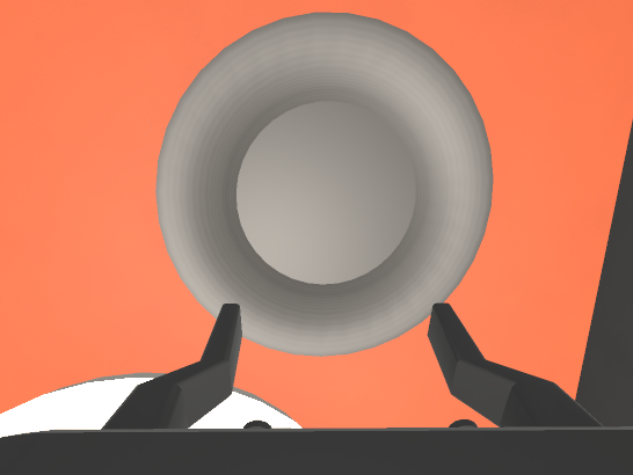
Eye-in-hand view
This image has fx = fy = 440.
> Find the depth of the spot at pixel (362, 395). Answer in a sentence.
Along the camera's viewing axis, the spot at pixel (362, 395) is 24 cm out.
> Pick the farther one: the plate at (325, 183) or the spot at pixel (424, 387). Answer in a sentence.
Between the plate at (325, 183) and the spot at pixel (424, 387), the object deeper in the scene is the spot at pixel (424, 387).
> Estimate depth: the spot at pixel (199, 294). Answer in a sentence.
In this image, the depth of the spot at pixel (199, 294) is roughly 20 cm.
